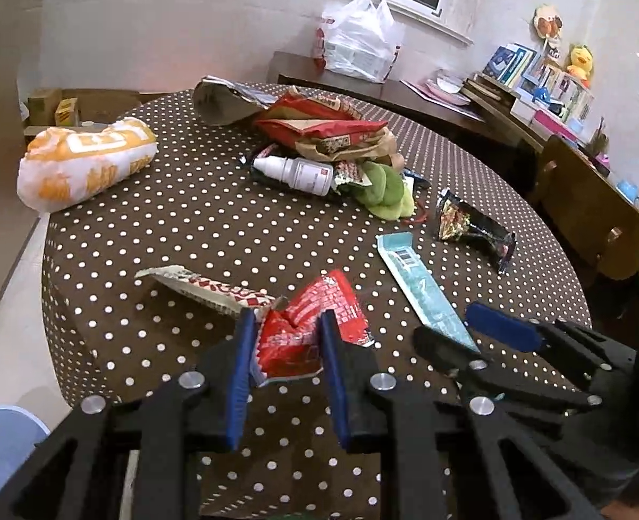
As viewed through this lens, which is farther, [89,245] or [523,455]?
[89,245]

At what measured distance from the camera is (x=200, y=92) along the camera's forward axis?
10.01 inches

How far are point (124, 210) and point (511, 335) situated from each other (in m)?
0.264

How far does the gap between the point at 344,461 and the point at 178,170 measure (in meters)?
0.235

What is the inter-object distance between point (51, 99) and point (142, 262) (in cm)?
125.4

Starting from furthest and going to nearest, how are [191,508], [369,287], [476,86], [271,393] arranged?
1. [476,86]
2. [369,287]
3. [271,393]
4. [191,508]

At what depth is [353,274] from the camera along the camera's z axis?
21.5 cm

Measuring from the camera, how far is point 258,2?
89.5 cm

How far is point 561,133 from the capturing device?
956 mm

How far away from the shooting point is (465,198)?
1.176 feet

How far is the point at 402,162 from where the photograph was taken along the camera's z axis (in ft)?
0.999

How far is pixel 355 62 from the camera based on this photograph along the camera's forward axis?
36.55 inches

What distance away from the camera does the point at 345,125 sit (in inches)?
9.45

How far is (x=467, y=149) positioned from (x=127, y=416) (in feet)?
3.839

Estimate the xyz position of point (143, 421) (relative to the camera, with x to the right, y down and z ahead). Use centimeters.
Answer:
(-3.8, 3.7, 5.9)

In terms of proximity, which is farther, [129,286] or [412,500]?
[129,286]

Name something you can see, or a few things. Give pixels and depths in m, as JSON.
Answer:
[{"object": "red-and-white wrapper", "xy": [207, 287], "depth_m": 0.138}, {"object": "brown dotted table", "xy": [191, 229], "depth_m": 0.199}, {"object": "crumpled red wrapper", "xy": [308, 330], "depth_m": 0.118}]

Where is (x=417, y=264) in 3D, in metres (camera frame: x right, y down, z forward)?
(0.073, 0.004, 0.240)
